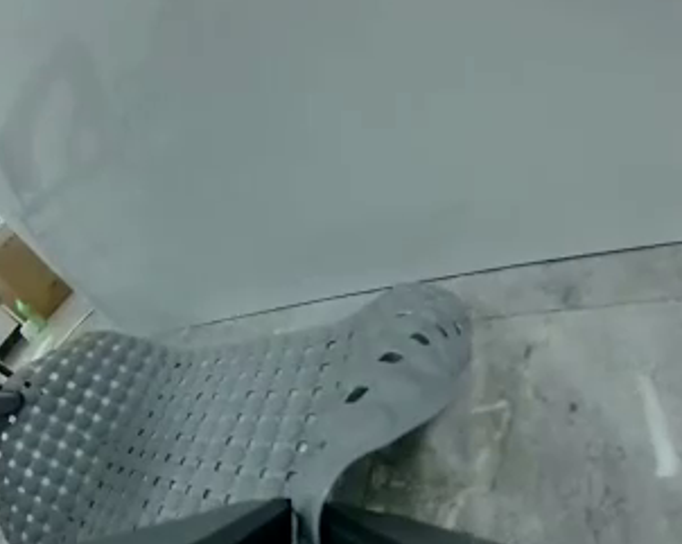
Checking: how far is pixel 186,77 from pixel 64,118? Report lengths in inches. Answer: It's about 7.8 in.
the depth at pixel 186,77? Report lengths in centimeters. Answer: Depth: 28.4 cm.
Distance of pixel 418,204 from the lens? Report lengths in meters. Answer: Somewhere near 0.309 m.
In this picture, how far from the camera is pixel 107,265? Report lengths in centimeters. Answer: 50.2 cm.
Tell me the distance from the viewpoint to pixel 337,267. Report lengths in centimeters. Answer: 37.8 cm from the camera.
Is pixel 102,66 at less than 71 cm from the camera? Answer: Yes
